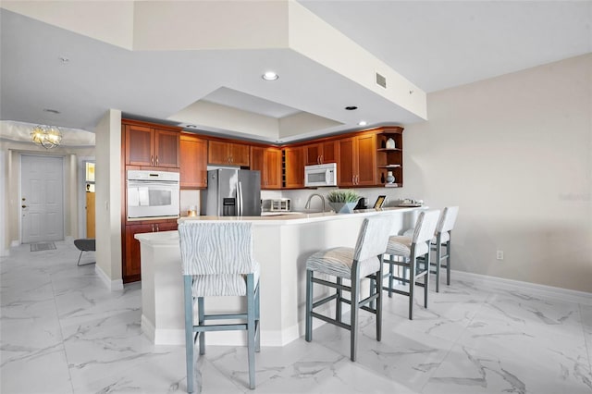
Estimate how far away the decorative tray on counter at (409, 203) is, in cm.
419.1
